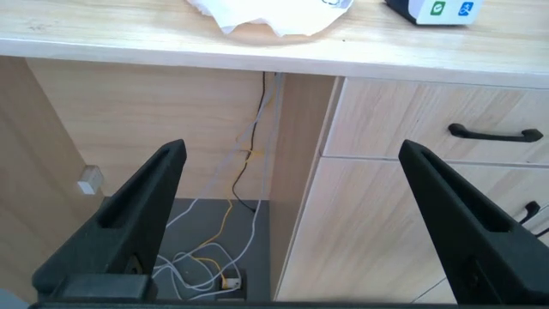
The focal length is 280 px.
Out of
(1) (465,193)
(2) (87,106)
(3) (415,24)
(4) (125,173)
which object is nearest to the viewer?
(1) (465,193)

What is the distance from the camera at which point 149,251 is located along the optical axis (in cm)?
9.3

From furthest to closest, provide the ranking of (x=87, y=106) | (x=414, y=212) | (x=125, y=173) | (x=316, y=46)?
(x=125, y=173) → (x=87, y=106) → (x=414, y=212) → (x=316, y=46)

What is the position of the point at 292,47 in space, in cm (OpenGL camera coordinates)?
(2.5, 12.9, -32.6)

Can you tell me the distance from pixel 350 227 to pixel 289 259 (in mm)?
179

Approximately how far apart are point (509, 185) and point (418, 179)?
0.56m

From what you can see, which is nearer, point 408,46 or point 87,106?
point 408,46

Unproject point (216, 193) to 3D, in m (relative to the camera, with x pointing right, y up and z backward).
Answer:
(-0.237, -0.146, -1.241)

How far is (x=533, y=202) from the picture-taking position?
556 millimetres

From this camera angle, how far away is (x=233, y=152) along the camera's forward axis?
105.3 cm

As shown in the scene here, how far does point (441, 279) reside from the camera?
0.75 m

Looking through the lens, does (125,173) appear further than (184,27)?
Yes

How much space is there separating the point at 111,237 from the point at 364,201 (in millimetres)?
469

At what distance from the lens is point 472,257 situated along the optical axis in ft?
0.28

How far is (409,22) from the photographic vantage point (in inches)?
14.91

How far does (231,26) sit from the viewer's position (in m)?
0.31

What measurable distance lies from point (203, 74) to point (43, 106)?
0.50 meters

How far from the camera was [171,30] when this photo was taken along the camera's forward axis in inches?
13.29

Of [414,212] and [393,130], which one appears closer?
[393,130]

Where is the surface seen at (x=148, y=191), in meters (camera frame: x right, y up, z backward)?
(-0.040, -0.010, -0.094)

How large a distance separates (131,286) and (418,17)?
0.42 meters

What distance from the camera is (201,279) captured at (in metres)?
1.05

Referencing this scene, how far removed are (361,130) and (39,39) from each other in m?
0.40
